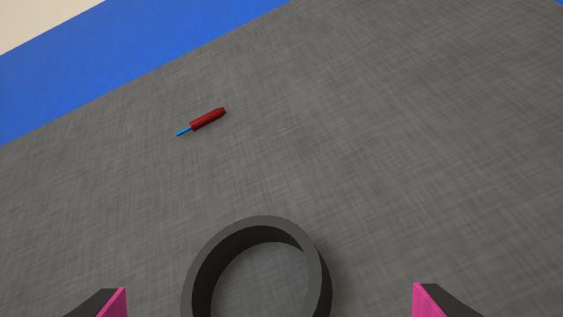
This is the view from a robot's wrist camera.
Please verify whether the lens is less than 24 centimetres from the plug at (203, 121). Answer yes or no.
no
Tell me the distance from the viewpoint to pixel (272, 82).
approximately 37.9 centimetres
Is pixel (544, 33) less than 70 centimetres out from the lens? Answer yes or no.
yes
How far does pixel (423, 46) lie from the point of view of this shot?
approximately 33.1 centimetres
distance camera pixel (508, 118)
approximately 25.2 centimetres
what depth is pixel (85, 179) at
approximately 38.8 centimetres
